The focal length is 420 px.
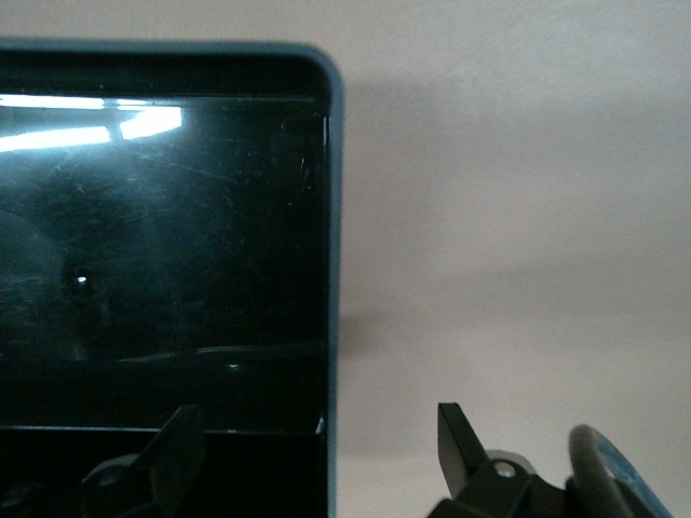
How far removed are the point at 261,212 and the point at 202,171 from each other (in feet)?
0.125

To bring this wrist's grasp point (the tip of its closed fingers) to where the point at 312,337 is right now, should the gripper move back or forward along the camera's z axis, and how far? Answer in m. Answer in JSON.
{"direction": "forward", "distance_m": 0.094}

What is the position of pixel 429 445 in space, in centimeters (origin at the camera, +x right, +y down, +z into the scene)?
(5.7, 13.1, 29.5)

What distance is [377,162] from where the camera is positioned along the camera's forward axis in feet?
0.762

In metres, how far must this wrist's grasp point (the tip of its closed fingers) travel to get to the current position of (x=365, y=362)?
0.112

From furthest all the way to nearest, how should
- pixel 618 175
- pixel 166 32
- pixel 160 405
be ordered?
pixel 160 405 → pixel 618 175 → pixel 166 32

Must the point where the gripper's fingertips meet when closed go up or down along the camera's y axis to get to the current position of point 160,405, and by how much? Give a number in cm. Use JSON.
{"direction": "down", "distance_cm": 3.6}

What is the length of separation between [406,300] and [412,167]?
0.266 ft

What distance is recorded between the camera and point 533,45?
0.215 metres

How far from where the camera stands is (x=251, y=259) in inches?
9.44

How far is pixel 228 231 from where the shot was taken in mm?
234

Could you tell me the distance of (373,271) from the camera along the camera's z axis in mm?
253

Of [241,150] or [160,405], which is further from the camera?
[160,405]

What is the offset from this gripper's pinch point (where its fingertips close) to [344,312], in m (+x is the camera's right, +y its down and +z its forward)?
(0.009, -0.028, 0.097)

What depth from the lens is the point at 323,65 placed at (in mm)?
213

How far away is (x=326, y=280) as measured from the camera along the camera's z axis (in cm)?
24.5

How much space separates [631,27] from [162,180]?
258 mm

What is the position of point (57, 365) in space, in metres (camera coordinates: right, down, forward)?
(-0.186, 0.067, 0.265)

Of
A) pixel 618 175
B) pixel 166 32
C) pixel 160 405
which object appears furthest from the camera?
pixel 160 405

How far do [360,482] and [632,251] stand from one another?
0.792 feet

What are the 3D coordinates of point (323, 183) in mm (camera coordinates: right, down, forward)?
(-13, -41, 226)

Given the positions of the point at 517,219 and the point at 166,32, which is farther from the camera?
the point at 517,219

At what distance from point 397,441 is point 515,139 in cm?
21.4

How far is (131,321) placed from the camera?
25.5cm

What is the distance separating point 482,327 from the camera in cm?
26.6

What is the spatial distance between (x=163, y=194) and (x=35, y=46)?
3.62 inches
